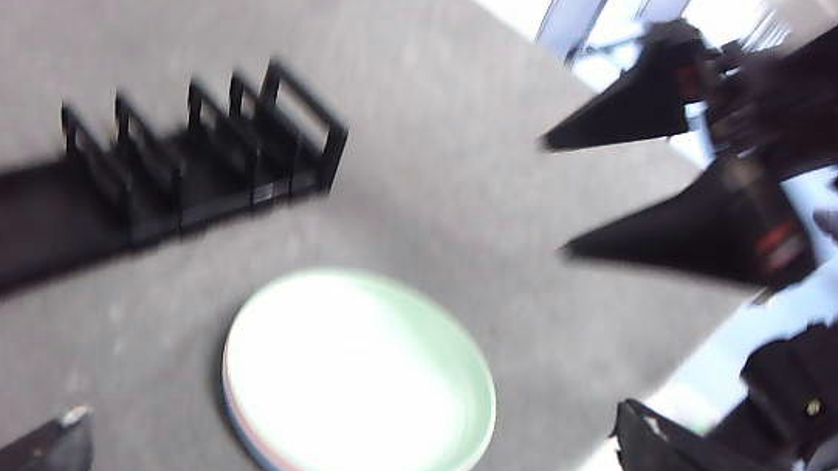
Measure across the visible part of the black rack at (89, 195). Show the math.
Real size: about 12.9 cm
Edge pixels: (62, 112), (110, 256)
Size in the image = sqrt((110 - 62)^2 + (256 - 112)^2) = 152 px
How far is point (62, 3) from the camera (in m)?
0.804
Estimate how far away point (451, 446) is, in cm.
52.1
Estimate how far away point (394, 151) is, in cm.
79.5
